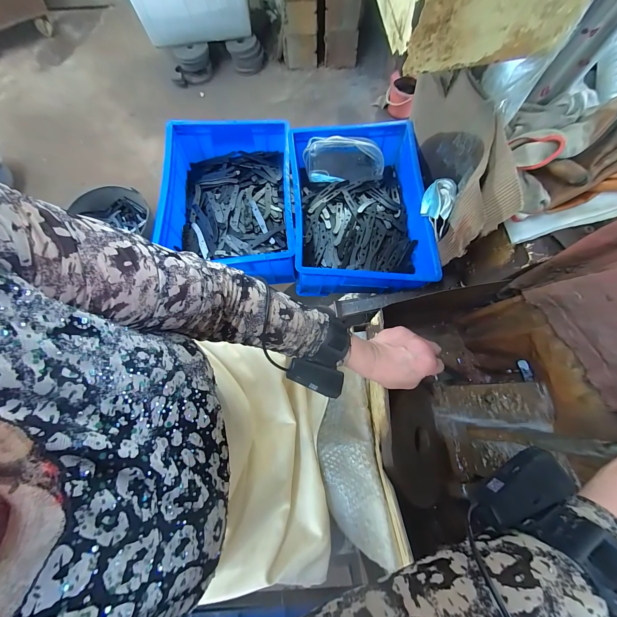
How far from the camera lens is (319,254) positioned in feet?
2.06

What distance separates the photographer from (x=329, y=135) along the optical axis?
2.145ft

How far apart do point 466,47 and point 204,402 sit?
481 mm

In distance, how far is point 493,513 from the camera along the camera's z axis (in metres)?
0.20

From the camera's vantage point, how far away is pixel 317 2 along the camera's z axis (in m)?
1.49

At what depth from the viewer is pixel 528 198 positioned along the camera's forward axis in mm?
393

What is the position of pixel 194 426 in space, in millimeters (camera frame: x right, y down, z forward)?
(-95, 98, 218)

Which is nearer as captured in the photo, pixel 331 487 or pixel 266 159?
pixel 331 487

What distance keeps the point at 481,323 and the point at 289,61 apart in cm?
215.0

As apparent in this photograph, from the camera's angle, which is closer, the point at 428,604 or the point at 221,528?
the point at 428,604

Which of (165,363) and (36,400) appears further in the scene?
(165,363)

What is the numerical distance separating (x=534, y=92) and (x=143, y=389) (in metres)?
0.66

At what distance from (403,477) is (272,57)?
2426mm

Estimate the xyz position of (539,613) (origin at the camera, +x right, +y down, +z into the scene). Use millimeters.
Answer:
(137, 181, 155)

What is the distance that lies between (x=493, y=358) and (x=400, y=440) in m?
0.25

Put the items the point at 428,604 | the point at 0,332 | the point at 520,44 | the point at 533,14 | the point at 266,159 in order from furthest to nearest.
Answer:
the point at 266,159, the point at 520,44, the point at 533,14, the point at 428,604, the point at 0,332

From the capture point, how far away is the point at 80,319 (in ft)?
0.56

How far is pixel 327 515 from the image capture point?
1.608 ft

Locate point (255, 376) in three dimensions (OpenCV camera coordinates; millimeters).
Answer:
(-107, 135, 523)

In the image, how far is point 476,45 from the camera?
0.995 feet

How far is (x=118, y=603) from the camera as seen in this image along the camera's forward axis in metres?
0.14

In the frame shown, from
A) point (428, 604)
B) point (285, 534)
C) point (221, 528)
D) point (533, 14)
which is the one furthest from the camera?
point (285, 534)

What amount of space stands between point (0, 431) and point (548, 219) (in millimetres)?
615
